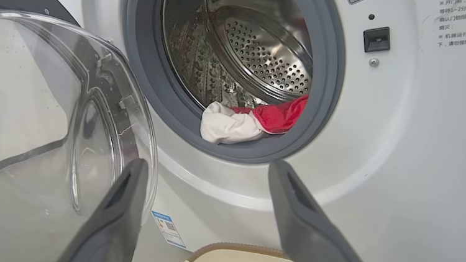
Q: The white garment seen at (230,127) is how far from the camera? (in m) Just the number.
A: 0.478
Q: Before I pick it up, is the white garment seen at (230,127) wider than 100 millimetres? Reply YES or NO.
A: NO
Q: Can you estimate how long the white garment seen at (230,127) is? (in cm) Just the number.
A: 9.4
